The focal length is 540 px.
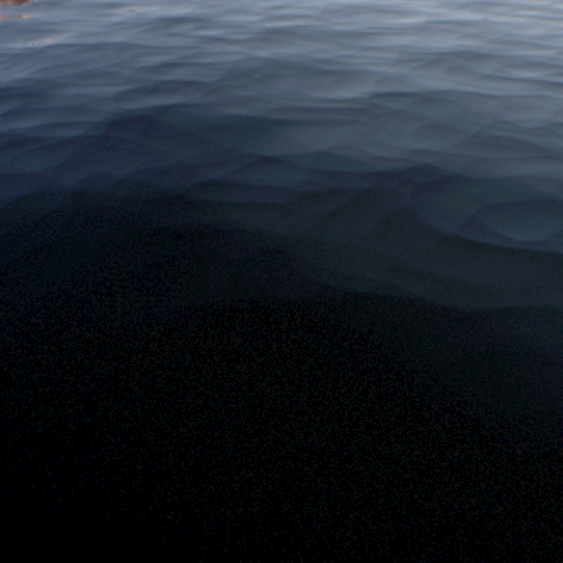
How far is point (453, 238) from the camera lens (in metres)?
18.3

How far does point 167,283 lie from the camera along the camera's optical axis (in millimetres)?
14613

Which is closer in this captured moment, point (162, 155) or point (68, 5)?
point (162, 155)

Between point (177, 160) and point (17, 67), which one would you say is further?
point (17, 67)

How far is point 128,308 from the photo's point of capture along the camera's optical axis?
13509mm

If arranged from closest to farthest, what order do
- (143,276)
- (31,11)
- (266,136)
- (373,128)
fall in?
(143,276) → (266,136) → (373,128) → (31,11)

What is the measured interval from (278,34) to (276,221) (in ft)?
86.4

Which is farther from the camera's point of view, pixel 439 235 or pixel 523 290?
pixel 439 235

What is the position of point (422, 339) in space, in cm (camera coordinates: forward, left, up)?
(1397, -331, -145)

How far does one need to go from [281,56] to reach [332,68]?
3.54 meters

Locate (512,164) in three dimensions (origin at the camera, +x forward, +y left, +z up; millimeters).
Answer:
(23785, -8793, 4494)

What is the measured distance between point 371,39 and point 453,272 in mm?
28429

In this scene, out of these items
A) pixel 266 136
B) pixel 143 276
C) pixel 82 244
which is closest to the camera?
pixel 143 276

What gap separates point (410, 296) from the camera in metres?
15.4

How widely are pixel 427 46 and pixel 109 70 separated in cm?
2118

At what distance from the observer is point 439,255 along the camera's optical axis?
17.4 metres

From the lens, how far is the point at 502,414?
12.2 m

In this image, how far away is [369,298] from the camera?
15084 mm

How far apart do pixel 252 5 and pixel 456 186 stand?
3370 cm

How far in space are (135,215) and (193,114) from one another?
972cm

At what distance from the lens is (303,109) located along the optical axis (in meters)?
27.2

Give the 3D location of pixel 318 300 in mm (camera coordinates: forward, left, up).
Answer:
(14729, -883, -528)

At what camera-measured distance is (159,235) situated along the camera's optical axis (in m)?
16.6
